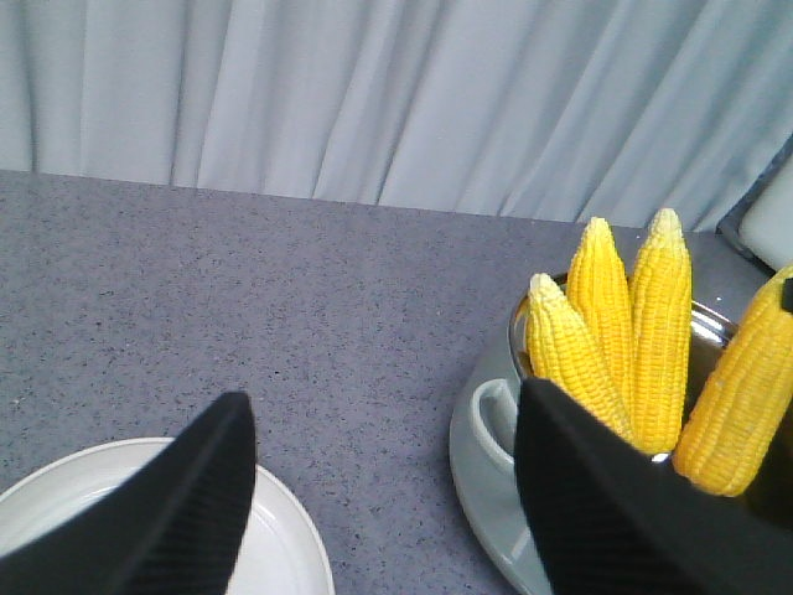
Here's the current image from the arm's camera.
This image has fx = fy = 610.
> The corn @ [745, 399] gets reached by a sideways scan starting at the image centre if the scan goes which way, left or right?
right
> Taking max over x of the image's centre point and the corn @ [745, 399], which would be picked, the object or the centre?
the object
